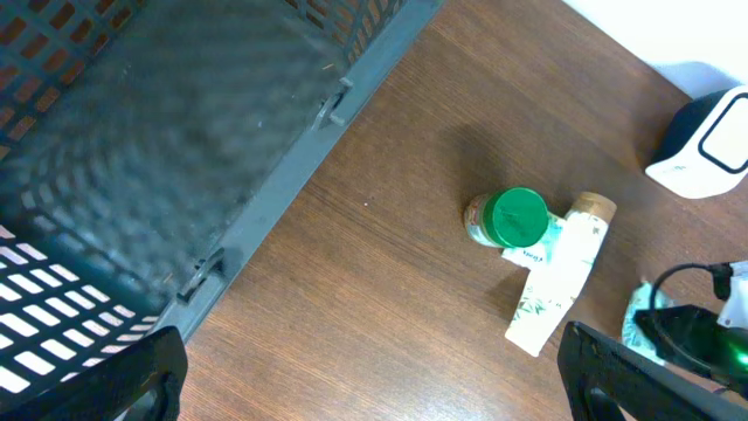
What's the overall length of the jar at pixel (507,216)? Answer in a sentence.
Measured end to end, the jar at pixel (507,216) is approximately 0.095 m.

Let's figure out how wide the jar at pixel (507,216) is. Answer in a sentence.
The breadth of the jar at pixel (507,216) is about 0.060 m.

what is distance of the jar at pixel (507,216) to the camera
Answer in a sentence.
Relative to the camera, the jar at pixel (507,216) sits at a depth of 0.405 m.

